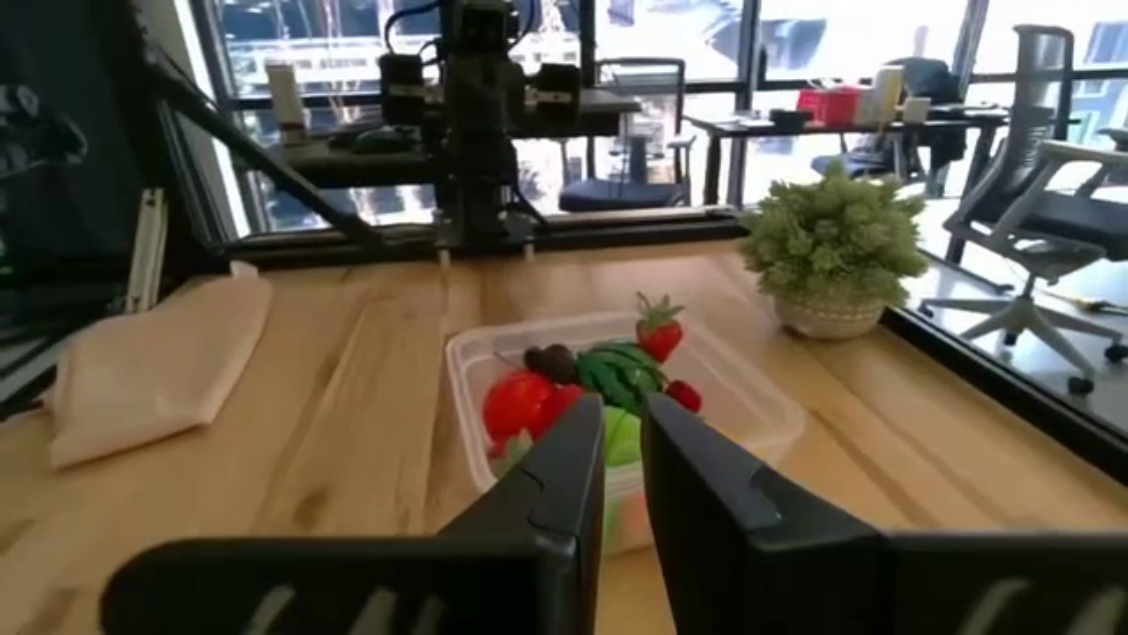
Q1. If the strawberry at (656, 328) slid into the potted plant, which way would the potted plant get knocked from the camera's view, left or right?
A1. right

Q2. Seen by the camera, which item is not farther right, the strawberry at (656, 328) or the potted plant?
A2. the strawberry

